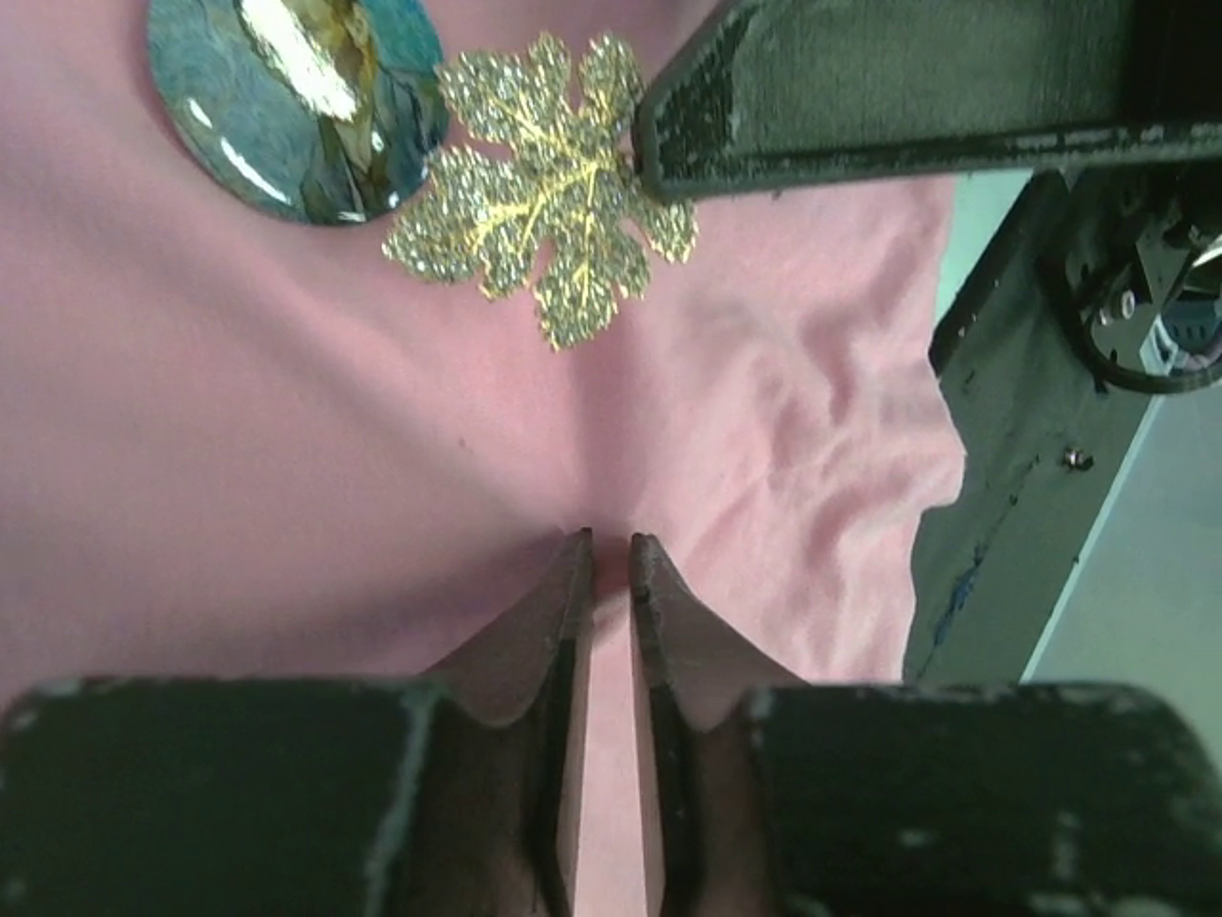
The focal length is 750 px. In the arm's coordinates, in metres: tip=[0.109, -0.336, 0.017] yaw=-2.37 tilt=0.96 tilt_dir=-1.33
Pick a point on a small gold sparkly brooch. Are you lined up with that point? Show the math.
Small gold sparkly brooch: pixel (485, 211)
Where the gripper would land if it went straight down: (594, 548)
Offset right in the image ≈ -0.040 m
Offset up in the image ≈ 0.055 m
Image right, in the arm's axes = (cos(yaw), sin(yaw)) = (cos(-2.37), sin(-2.37)) = (-0.717, -0.697)
Image up, in the arm's axes = (-sin(yaw), cos(yaw)) = (0.697, -0.717)
Move = offset right × image right + offset up × image up = -0.040 × (-0.717, -0.697) + 0.055 × (0.697, -0.717) = (0.067, -0.012) m
New position = tip + move = (0.109, -0.336) + (0.067, -0.012) = (0.176, -0.348) m
Length of the move = √(0.067² + (-0.012)²) = 0.068 m
Lined up (within 0.02 m)? 0.068 ≥ 0.02, so no
